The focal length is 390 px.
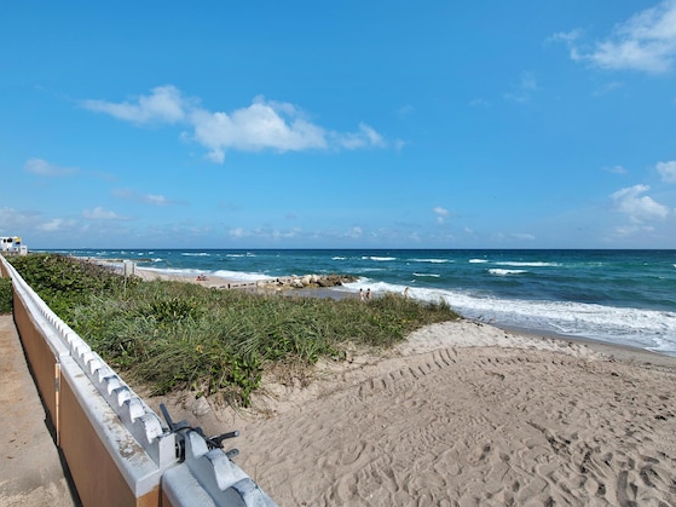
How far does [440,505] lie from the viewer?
351 cm

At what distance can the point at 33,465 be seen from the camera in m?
3.35

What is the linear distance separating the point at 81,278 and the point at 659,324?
62.9 feet

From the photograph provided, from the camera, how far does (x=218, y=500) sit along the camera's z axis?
51.8 inches

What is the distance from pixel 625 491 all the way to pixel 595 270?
42.8m

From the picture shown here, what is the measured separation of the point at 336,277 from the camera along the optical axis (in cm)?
3158

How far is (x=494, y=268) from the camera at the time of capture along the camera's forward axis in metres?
46.5

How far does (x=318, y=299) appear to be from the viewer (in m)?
11.2

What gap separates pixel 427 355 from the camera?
772cm

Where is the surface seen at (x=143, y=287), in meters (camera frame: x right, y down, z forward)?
(-5.32, 0.94, 10.81)

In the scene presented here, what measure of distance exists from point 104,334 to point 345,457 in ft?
14.7

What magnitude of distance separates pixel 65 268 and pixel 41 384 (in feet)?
29.0

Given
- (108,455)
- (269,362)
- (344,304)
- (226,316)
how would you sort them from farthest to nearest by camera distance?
(344,304) → (226,316) → (269,362) → (108,455)

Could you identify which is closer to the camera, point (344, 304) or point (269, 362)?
point (269, 362)

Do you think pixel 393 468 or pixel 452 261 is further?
pixel 452 261

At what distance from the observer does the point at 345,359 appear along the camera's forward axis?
6.80 metres

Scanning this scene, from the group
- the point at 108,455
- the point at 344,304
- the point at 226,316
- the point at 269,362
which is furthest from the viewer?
the point at 344,304

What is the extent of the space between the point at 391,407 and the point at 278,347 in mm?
2049

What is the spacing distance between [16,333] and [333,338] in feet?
21.4

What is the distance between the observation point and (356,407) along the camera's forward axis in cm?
539

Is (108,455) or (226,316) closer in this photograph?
(108,455)

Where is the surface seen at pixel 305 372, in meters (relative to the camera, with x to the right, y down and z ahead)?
(-0.50, 1.84, 6.08)

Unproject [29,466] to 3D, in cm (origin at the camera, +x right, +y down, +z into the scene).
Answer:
(-260, 180, 333)
